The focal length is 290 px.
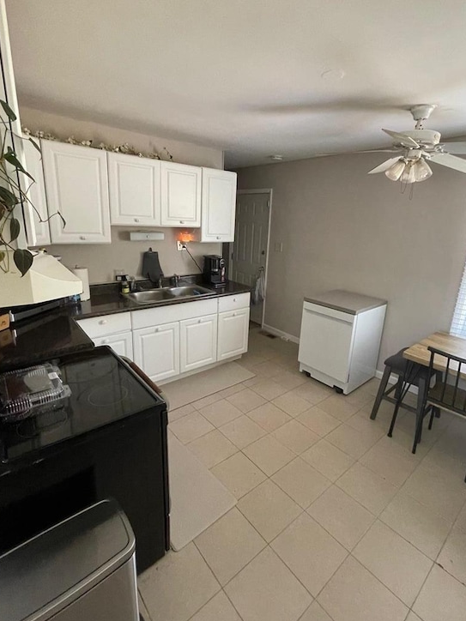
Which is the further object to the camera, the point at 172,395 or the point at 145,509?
the point at 172,395

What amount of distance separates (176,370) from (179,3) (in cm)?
265

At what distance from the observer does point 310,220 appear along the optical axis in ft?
12.1

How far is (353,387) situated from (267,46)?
9.43 ft

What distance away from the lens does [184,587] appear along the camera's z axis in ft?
4.83

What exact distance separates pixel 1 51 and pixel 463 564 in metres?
2.83

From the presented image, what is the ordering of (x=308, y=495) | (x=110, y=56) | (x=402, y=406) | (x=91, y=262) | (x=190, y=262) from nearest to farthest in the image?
(x=110, y=56) → (x=308, y=495) → (x=402, y=406) → (x=91, y=262) → (x=190, y=262)

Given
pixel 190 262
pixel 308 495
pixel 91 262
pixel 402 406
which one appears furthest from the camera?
pixel 190 262

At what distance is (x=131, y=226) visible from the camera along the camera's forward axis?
2987 mm

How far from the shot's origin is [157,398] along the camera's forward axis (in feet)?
4.40

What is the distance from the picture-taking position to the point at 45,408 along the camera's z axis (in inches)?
49.9

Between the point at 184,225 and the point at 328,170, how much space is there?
1.85 m

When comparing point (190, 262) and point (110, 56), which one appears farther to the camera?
point (190, 262)

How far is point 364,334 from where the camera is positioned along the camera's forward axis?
9.51 feet

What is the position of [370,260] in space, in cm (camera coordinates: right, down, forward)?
(153, -56, 315)

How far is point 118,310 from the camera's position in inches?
97.7

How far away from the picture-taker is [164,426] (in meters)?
1.36

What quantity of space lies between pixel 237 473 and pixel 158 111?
2656mm

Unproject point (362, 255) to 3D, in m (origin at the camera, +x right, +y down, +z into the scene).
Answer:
(1.47, -0.63, 3.21)

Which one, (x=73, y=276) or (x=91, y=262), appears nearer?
(x=73, y=276)

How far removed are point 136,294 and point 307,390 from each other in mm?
2033

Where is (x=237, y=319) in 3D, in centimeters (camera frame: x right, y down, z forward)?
(6, 10, 337)

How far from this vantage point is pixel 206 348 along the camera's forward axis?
319cm
